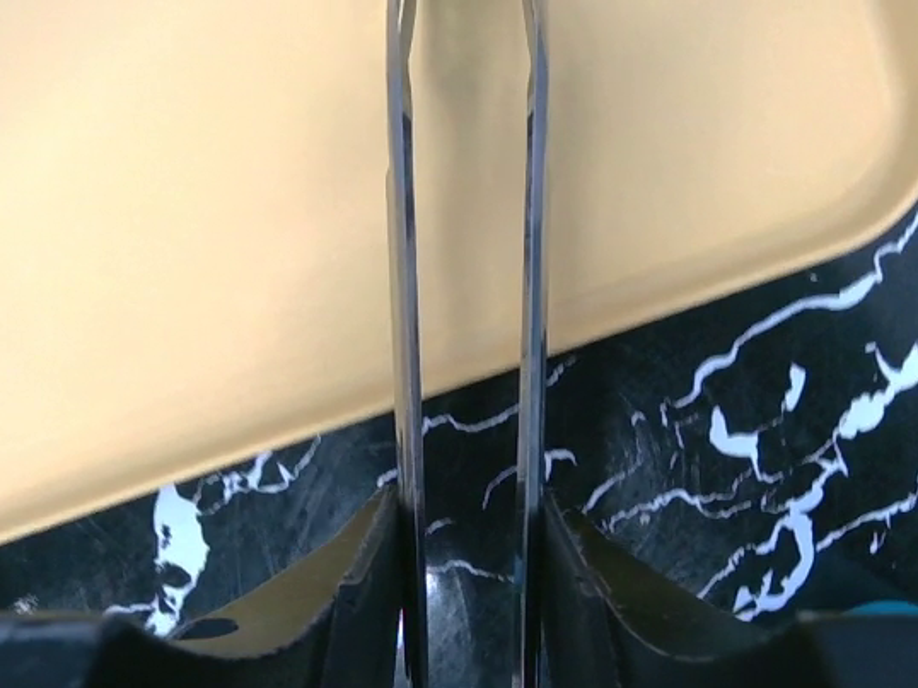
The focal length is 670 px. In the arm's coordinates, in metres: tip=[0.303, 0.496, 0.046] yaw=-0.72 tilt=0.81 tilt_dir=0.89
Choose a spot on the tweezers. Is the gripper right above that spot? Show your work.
Tweezers: at (533, 419)
Where the gripper would land: (475, 483)
Error right in the image ≈ 0.015 m
Error up in the image ≈ 0.017 m
Image right, in the arm's axes = (cos(yaw), sin(yaw)) = (cos(-0.72), sin(-0.72)) = (0.752, -0.659)
Image up, in the arm's axes = (-sin(yaw), cos(yaw)) = (0.659, 0.752)
Move = error right × image right + error up × image up = 0.015 × (0.752, -0.659) + 0.017 × (0.659, 0.752) = (0.022, 0.003) m
New position = tip + move = (0.303, 0.496) + (0.022, 0.003) = (0.325, 0.499) m
Length of the move = √(0.022² + 0.003²) = 0.022 m
Lined up (within 0.02 m)? 0.022 ≥ 0.02, so no
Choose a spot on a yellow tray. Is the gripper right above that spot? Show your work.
Yellow tray: at (157, 234)
Where the gripper would land: (475, 483)
Error right in the image ≈ -0.082 m
Error up in the image ≈ 0.065 m
Image right, in the arm's axes = (cos(yaw), sin(yaw)) = (cos(-0.72), sin(-0.72)) = (0.752, -0.659)
Image up, in the arm's axes = (-sin(yaw), cos(yaw)) = (0.659, 0.752)
Move = error right × image right + error up × image up = -0.082 × (0.752, -0.659) + 0.065 × (0.659, 0.752) = (-0.019, 0.103) m
New position = tip + move = (0.303, 0.496) + (-0.019, 0.103) = (0.284, 0.599) m
Length of the move = √((-0.019)² + 0.103²) = 0.105 m
Lined up (within 0.02 m)? 0.105 ≥ 0.02, so no
